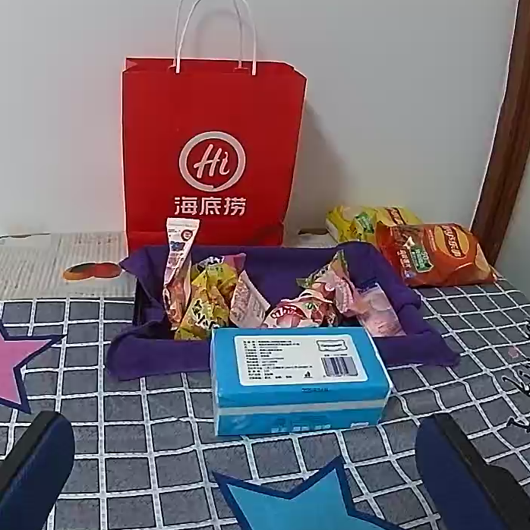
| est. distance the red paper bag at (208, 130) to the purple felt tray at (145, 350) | 28.2 cm. |
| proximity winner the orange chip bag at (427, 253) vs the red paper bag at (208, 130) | The red paper bag. |
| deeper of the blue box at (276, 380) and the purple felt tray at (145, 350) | The purple felt tray. |
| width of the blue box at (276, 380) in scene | 9.6 cm. |
